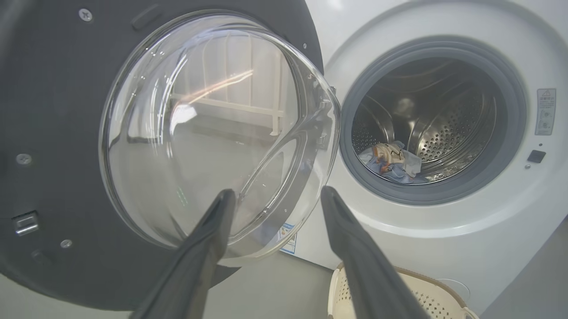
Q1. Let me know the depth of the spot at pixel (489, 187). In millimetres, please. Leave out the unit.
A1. 410

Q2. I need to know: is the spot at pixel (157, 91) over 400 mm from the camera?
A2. Nope

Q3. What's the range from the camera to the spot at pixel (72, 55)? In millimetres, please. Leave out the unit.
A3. 131

